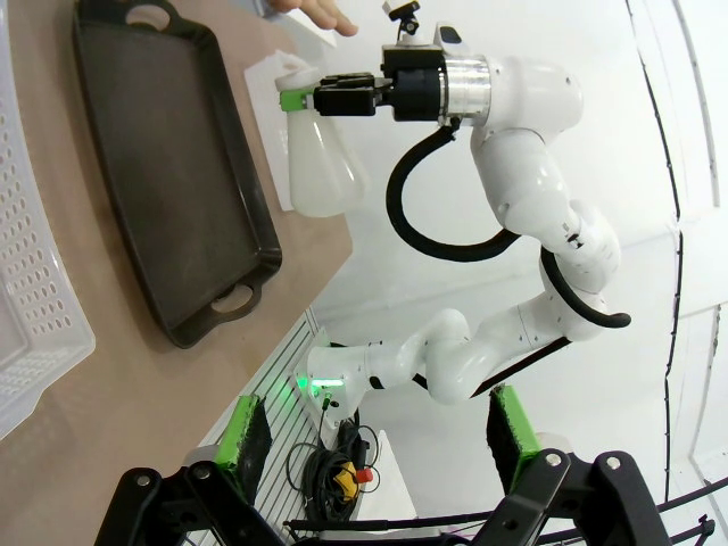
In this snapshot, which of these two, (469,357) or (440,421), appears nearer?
(469,357)

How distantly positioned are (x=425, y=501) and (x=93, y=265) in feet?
8.206

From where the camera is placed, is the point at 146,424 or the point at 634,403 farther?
the point at 634,403

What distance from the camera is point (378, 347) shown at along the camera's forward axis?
1011mm

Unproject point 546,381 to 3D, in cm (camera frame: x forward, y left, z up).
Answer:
(182.1, -88.7, -50.4)

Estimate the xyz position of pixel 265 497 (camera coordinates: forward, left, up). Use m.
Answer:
(0.734, 0.197, -0.443)

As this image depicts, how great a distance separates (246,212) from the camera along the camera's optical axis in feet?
1.930

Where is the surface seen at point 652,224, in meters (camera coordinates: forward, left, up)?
(1.448, -1.233, 0.226)

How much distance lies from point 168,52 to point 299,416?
0.808m

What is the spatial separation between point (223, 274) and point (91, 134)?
24.6cm

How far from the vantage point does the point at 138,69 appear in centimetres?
39.3

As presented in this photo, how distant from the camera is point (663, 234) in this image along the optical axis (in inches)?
57.04

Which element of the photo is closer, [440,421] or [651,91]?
[651,91]

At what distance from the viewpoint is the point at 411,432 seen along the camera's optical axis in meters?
2.087

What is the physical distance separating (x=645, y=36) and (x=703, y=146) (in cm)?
52.1

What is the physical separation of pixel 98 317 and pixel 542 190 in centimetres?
46.5

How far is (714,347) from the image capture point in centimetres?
157.2

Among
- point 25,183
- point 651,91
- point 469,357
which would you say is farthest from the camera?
point 651,91

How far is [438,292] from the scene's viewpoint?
190.5 centimetres

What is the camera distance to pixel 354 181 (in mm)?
481

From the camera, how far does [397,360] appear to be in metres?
0.981

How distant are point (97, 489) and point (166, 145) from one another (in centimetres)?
37.7

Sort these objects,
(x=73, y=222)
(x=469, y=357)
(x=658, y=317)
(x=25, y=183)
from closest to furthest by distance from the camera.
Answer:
(x=25, y=183)
(x=73, y=222)
(x=469, y=357)
(x=658, y=317)
